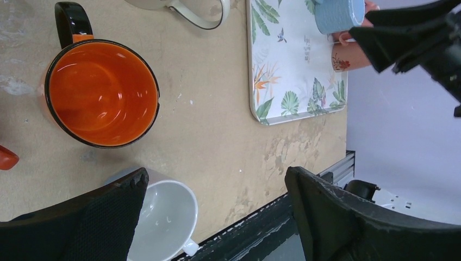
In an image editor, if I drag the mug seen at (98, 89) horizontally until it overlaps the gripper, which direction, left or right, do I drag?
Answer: Right.
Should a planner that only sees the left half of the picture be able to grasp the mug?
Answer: Yes.
